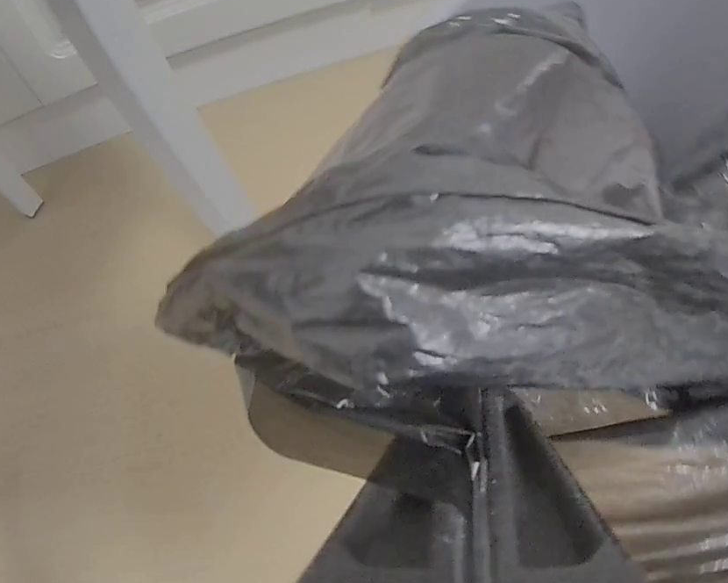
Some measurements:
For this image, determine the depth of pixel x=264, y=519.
Approximately 33 centimetres.
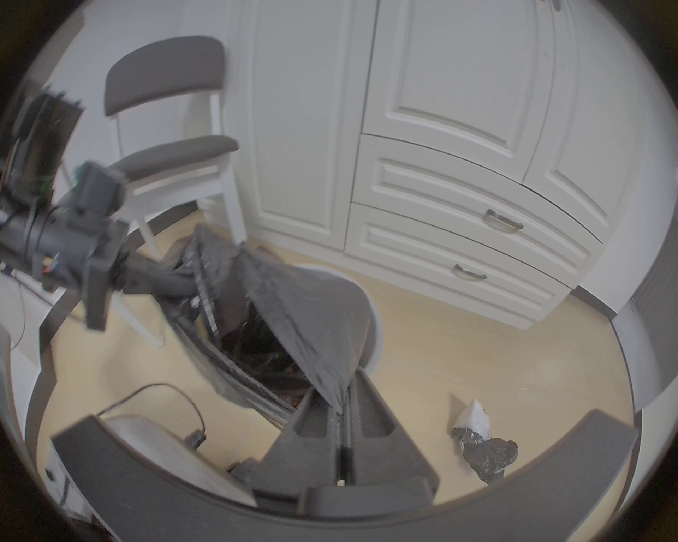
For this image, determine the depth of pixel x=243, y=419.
Approximately 29 centimetres.
